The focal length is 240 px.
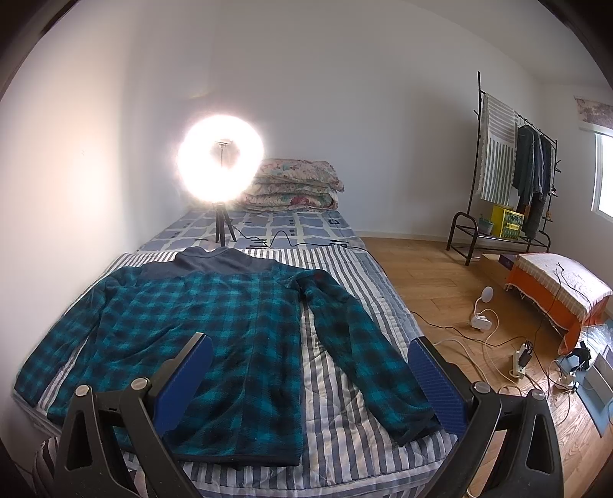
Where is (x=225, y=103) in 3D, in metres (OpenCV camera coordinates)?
(-0.622, -1.217, 1.407)

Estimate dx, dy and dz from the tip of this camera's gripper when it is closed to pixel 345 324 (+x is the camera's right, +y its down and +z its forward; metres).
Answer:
(0.082, 0.101, 0.373)

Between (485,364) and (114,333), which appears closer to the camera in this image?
(114,333)

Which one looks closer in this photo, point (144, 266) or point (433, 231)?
point (144, 266)

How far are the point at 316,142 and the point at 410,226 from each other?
1.182 metres

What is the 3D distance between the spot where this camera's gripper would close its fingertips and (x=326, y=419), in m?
0.296

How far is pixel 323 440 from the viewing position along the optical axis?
0.292m

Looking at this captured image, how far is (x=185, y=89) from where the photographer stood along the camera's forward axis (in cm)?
115.1

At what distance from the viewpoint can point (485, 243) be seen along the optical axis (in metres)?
1.882

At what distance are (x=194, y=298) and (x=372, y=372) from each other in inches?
18.34

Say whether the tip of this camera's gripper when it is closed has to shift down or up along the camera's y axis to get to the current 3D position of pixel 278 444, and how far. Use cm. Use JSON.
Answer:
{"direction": "down", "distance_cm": 23.9}

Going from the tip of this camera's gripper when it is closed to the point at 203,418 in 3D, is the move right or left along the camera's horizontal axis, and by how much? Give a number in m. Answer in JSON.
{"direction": "left", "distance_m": 0.168}

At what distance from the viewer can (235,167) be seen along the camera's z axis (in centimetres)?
86.5

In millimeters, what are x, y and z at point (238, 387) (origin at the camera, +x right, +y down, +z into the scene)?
(-120, 217, 355)

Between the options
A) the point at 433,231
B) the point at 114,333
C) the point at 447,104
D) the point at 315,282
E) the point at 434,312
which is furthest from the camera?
the point at 433,231

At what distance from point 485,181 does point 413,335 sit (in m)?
2.258

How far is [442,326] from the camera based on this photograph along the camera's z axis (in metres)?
0.964

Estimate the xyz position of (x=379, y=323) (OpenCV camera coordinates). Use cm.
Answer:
(16.7, 14.0, 51.1)

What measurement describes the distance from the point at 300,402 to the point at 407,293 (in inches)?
40.27

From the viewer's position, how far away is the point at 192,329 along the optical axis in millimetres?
460

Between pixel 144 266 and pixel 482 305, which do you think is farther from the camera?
pixel 482 305

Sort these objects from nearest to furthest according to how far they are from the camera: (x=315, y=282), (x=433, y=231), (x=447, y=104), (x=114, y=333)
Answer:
1. (x=114, y=333)
2. (x=315, y=282)
3. (x=447, y=104)
4. (x=433, y=231)

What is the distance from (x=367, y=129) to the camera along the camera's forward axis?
1669 mm

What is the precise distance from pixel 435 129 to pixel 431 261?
1.245 m

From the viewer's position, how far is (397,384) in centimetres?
35.0

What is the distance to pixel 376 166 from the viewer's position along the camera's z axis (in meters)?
1.817

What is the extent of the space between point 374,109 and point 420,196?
900mm
